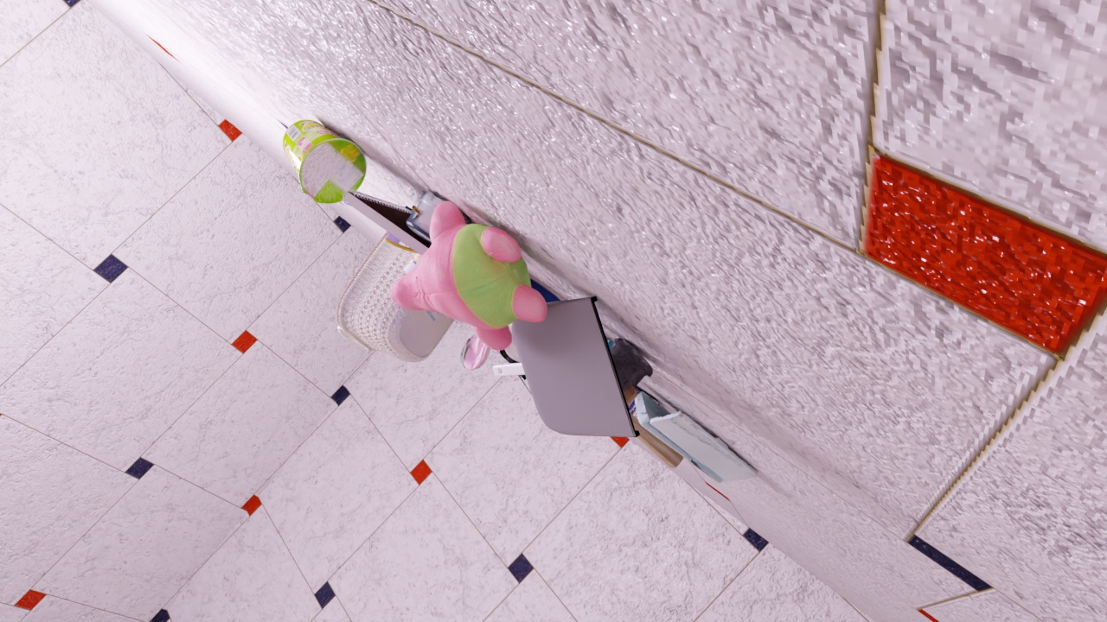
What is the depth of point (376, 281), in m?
1.344
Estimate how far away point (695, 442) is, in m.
1.204
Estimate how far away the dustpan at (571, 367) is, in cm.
96.9
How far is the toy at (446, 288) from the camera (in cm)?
93.8
